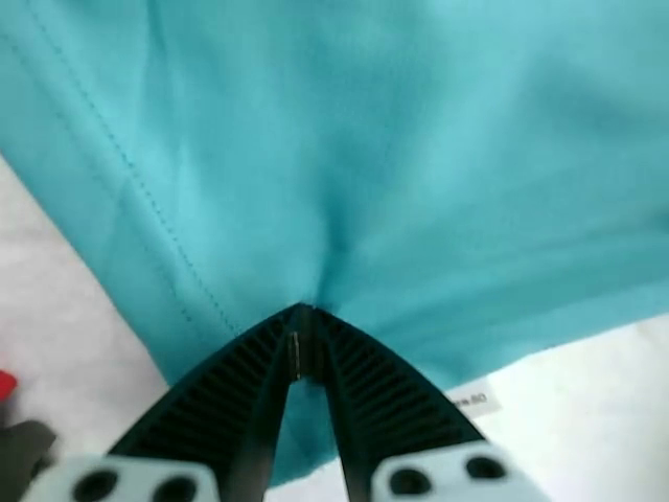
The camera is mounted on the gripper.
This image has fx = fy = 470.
the surface at [655, 344] to the surface at [471, 336] dist: 5.0 cm.
measured distance the surface at [147, 213] to the surface at [73, 396]: 5.5 cm.
camera depth of the surface at [429, 413]: 8.5 cm.
true distance the surface at [429, 413] to the surface at [355, 242]: 5.2 cm.
depth at the surface at [655, 344]: 13.0 cm.
the surface at [355, 242] distance to camera: 12.5 cm.
